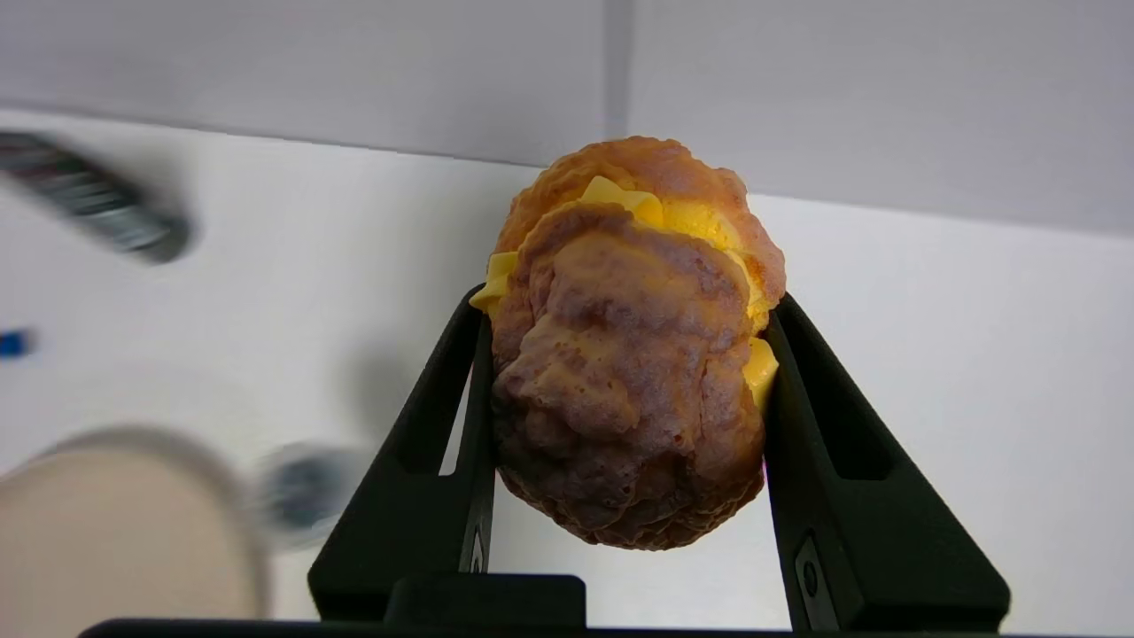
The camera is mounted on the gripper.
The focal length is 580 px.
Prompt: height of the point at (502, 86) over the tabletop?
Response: approx. 9.0 cm

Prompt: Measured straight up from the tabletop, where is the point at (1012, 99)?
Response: approx. 12.1 cm

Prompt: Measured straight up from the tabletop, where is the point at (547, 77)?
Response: approx. 10.1 cm

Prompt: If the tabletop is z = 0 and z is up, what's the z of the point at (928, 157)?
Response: approx. 6.7 cm

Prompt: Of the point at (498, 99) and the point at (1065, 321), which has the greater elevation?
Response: the point at (498, 99)

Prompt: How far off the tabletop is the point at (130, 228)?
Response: approx. 6.0 cm

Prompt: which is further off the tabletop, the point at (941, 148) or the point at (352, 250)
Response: the point at (941, 148)

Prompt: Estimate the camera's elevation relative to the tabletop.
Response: approx. 36.7 cm

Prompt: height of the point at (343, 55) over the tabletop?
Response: approx. 10.5 cm

